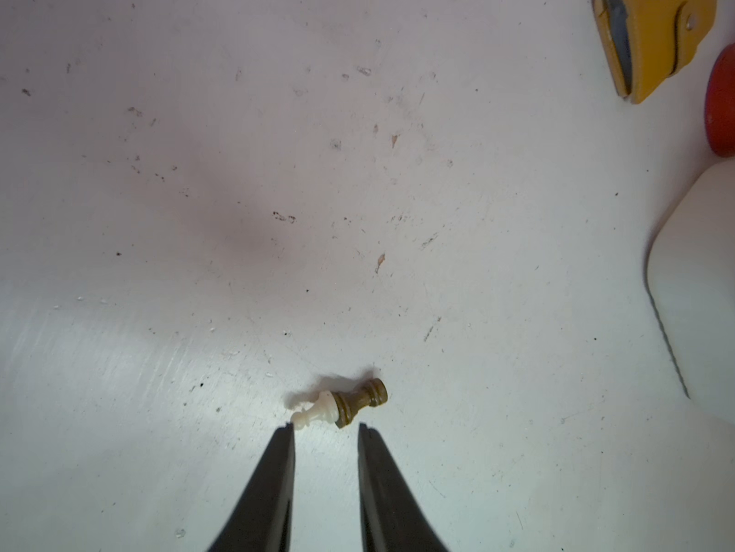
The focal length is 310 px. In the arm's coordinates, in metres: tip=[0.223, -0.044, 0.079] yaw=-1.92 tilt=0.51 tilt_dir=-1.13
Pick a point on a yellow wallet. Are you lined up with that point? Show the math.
Yellow wallet: pixel (654, 33)
Going straight down, the gripper lands at: (275, 361)
Gap right in the picture: about 0.259 m
Gap up in the picture: about 0.186 m
Picture right, in the arm's axes = (cos(yaw), sin(yaw)) = (cos(-1.92), sin(-1.92)) = (-0.342, -0.940)
Picture up, in the arm's axes = (-sin(yaw), cos(yaw)) = (0.940, -0.342)
Move = gap right * picture right + gap up * picture up = 0.259 * (-0.342, -0.940) + 0.186 * (0.940, -0.342) = (0.086, -0.307) m
New position = tip + move = (0.223, -0.044) + (0.086, -0.307) = (0.309, -0.351) m
Distance to move = sqrt(0.086^2 + (-0.307)^2) = 0.319 m
Lined up (within 0.02 m)? 0.319 >= 0.02, so no
